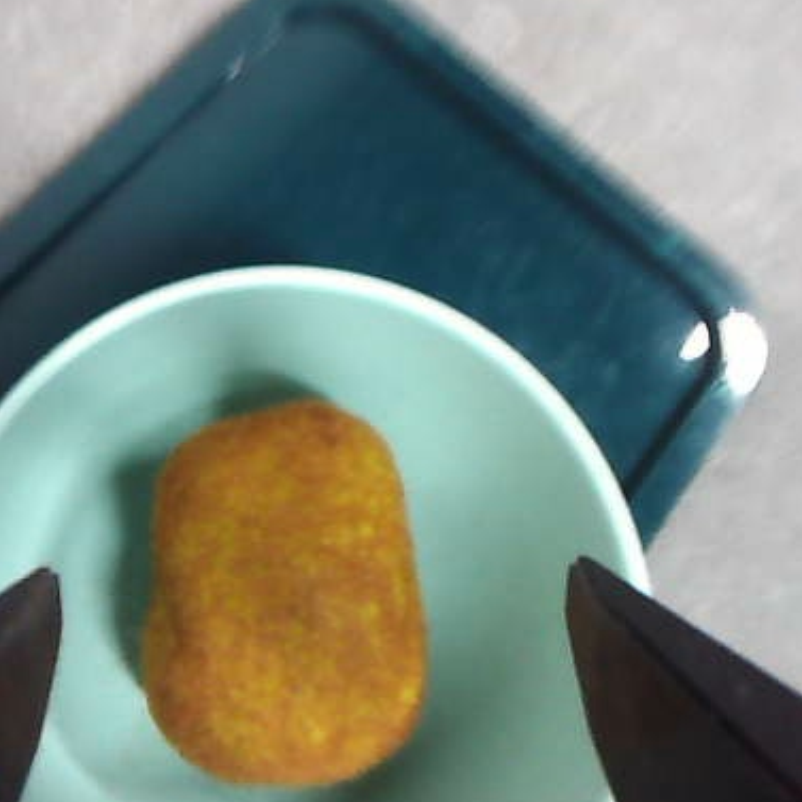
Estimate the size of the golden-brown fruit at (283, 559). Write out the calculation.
Actual span: about 6.9 cm
Opposite edges: (283, 405), (283, 783)
Span in pixels = 783 - 405 = 378 px
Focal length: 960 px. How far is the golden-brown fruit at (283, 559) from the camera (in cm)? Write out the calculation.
Depth = focal length * actual span / span in pixels = 960 * 6.9 / 378 = 17.5 cm
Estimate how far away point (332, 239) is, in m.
0.243
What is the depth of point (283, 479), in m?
0.181
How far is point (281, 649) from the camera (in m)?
0.166
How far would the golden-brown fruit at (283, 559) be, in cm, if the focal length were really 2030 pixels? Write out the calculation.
Depth = focal length * actual span / span in pixels = 2030 * 6.9 / 378 = 37.1 cm
